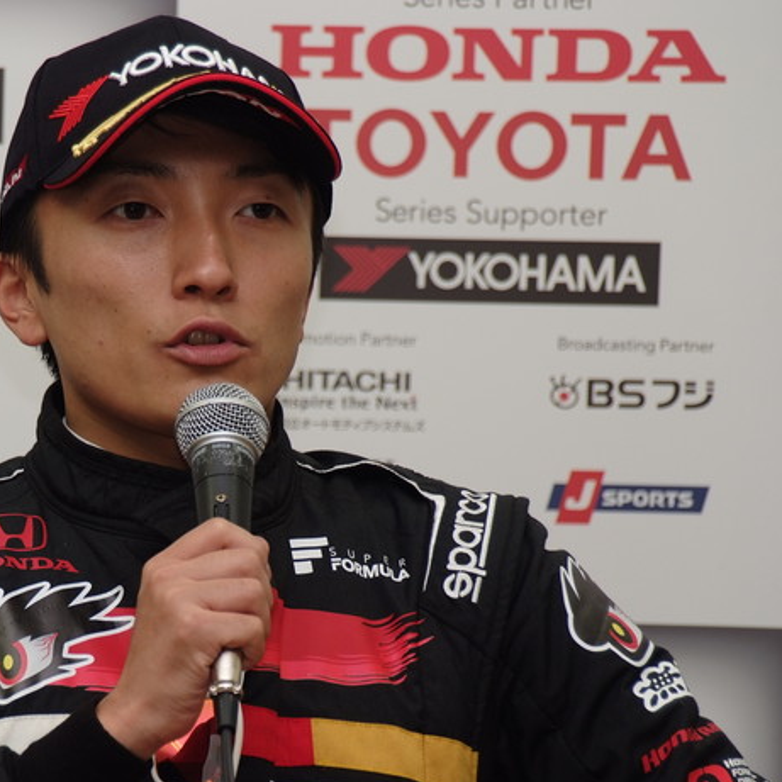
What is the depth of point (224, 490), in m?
4.032
